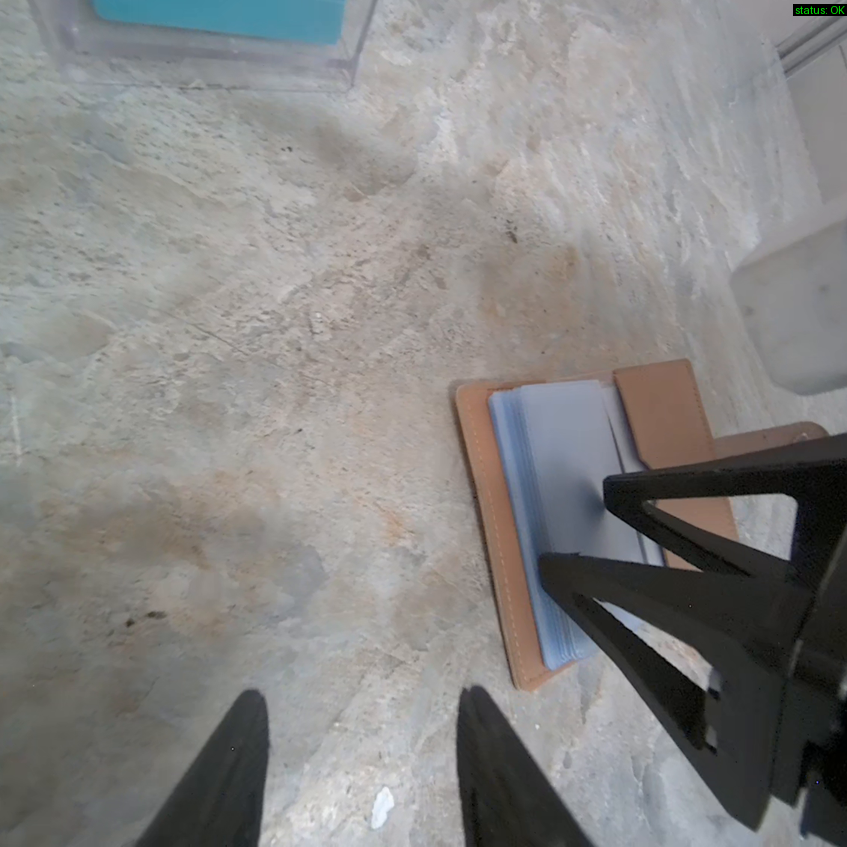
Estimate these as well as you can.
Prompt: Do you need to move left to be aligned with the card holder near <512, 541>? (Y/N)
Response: N

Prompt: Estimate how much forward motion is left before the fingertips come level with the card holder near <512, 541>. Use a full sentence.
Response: Along where the gripper points, the separation between its tips and the card holder near <512, 541> is 9 cm.

